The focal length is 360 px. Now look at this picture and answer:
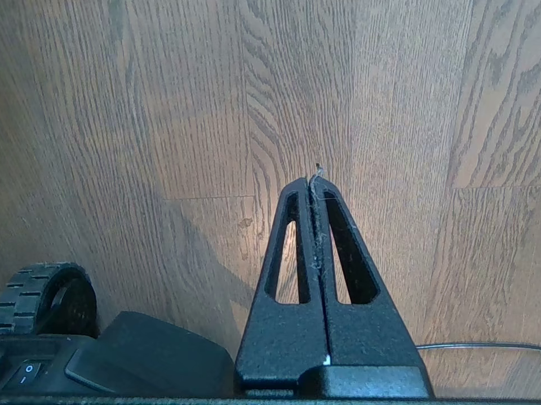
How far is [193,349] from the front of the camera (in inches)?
20.47

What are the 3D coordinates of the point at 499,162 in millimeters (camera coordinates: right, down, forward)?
(289, -50, 448)

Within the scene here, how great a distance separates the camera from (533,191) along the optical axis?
46.3cm

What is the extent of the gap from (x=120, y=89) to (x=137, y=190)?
13.2 centimetres

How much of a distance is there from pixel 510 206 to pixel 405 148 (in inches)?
6.65

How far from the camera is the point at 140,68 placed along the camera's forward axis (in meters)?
0.428

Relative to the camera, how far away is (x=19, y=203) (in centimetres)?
50.7

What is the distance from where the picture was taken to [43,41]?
41.9cm

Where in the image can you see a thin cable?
(509, 345)

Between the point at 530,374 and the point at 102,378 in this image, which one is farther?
the point at 530,374

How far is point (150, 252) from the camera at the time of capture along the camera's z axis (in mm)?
529

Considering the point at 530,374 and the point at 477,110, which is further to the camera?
the point at 530,374

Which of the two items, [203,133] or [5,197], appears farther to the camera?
[5,197]

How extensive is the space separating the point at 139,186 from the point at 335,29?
31.3 cm

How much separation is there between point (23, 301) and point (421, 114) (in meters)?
0.526

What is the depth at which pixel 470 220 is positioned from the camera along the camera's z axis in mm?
479

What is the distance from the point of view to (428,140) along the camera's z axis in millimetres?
441

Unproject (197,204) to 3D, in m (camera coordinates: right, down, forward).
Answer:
(-0.099, 0.003, 0.495)
